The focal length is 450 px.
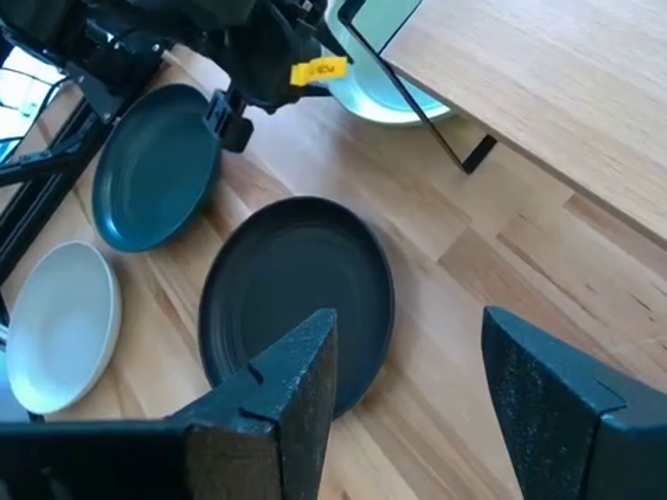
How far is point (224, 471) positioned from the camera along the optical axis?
0.04 meters

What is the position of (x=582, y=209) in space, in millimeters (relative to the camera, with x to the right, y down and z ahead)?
(176, -29, 304)

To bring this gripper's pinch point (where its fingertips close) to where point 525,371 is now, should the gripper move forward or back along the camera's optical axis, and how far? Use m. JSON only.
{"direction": "back", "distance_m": 0.031}

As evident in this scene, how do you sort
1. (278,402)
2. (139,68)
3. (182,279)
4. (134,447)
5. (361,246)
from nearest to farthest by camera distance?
(134,447)
(278,402)
(361,246)
(182,279)
(139,68)

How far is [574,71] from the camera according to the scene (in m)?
0.18

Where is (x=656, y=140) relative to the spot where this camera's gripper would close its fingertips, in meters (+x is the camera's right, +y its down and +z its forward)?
(0.105, -0.061, 0.054)

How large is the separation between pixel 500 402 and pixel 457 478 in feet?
0.85

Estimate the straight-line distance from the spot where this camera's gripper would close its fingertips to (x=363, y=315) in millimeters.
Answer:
261

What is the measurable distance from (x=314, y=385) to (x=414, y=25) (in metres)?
0.21

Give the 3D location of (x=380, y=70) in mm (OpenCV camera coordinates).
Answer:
(44, -167, 416)

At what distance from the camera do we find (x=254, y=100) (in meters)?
0.35

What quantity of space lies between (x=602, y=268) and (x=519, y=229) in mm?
62

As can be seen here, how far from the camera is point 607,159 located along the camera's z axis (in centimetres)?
17.0

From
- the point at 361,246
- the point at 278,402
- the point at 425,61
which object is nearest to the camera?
the point at 278,402

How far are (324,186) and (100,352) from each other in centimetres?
32.4

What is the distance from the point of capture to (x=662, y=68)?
167 millimetres

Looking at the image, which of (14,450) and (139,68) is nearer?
(14,450)

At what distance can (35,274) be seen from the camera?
604mm

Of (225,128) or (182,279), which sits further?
(182,279)

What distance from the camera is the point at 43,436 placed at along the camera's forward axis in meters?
0.04

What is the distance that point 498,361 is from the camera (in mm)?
89

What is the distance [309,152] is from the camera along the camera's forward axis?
17.49 inches

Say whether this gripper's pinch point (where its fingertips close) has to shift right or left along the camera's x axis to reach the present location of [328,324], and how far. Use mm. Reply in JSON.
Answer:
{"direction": "left", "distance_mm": 20}

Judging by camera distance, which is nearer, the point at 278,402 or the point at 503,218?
the point at 278,402

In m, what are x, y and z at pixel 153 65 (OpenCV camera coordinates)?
(-0.230, -0.237, 0.596)

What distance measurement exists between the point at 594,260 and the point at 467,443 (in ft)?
0.51

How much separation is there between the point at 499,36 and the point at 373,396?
265 millimetres
